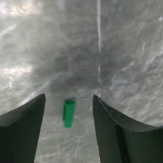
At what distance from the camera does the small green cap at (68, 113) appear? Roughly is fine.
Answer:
Approximately 18 cm
